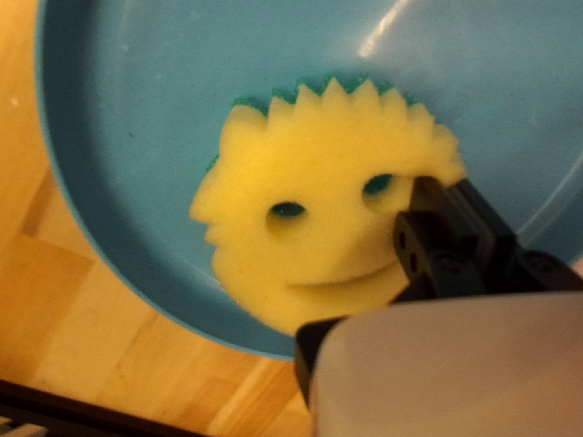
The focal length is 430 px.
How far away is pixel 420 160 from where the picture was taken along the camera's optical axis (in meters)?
0.148

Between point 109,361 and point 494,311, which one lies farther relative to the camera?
point 109,361

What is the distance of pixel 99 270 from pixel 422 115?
0.155 meters

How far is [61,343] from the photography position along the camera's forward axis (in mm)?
214

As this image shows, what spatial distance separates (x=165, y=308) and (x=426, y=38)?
15.4cm

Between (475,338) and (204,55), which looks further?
(204,55)

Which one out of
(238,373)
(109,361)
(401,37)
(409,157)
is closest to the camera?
(409,157)

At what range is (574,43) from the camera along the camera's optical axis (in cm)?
18.3

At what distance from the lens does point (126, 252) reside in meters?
0.177

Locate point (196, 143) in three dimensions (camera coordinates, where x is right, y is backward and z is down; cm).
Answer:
(-3.9, -17.4, -3.1)

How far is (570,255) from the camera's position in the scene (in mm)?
212

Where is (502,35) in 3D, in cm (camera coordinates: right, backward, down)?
(8.4, -17.7, -7.3)

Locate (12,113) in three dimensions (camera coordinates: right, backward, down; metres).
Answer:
(-0.107, -0.159, -0.040)

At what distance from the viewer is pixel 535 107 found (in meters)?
0.194

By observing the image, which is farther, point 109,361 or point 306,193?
point 109,361

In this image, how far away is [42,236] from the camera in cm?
18.4

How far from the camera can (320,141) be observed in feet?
0.466

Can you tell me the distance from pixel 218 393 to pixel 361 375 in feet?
0.671

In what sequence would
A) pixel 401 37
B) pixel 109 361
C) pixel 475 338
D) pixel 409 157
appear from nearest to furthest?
1. pixel 475 338
2. pixel 409 157
3. pixel 401 37
4. pixel 109 361

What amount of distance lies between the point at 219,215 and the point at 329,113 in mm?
51

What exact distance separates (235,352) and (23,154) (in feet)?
0.473

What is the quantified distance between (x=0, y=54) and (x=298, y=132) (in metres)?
0.112

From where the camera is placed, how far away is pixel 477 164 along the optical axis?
203 millimetres
